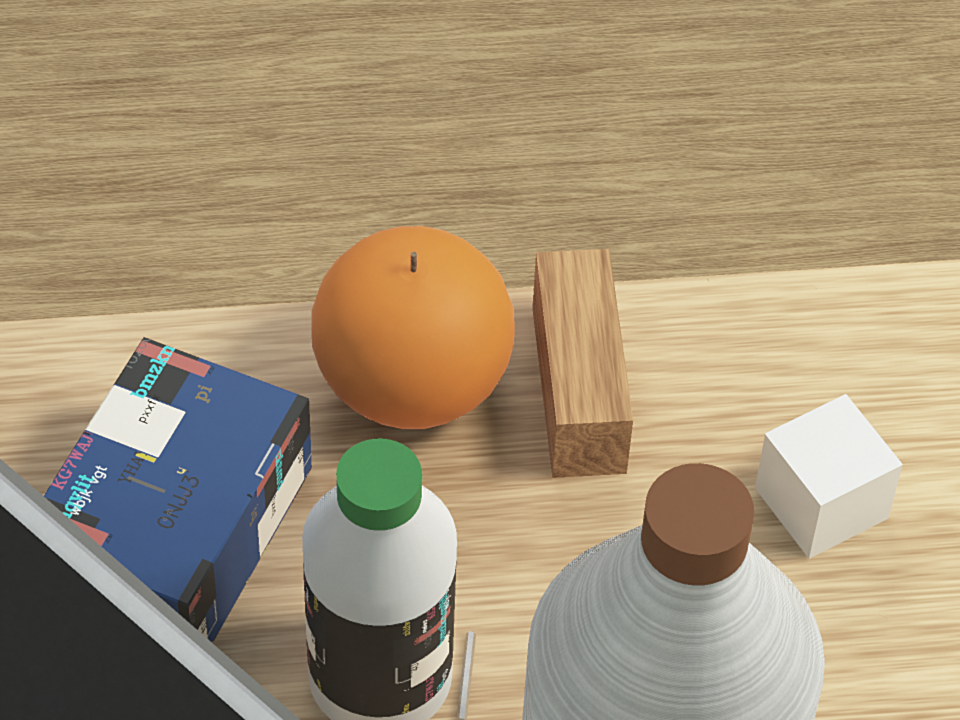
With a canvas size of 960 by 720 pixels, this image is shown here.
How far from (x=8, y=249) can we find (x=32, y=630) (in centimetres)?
136.1

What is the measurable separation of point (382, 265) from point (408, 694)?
174mm

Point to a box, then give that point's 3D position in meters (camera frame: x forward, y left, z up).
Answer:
[187, 477], at (1.095, 0.112, -0.045)

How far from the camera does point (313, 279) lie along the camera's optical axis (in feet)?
7.464

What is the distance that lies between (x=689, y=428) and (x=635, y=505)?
45mm

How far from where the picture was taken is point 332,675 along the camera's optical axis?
106.3 cm

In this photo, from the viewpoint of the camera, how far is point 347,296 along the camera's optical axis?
3.696 feet

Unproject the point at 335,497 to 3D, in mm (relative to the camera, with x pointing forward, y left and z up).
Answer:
(1011, 51, -49)

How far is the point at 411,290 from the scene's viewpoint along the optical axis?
1120 millimetres

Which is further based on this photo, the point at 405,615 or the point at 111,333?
the point at 111,333

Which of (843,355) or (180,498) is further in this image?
(843,355)

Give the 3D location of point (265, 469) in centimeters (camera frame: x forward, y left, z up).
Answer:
(109.9, 8.3, -4.2)

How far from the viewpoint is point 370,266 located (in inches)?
44.44

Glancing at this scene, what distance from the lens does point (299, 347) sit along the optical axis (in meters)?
1.196

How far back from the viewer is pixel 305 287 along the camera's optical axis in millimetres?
2270

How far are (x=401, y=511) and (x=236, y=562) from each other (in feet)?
0.440

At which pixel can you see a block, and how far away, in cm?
(581, 363), 114.8 cm

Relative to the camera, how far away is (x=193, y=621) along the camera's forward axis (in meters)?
1.075

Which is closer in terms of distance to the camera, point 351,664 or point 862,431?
point 351,664
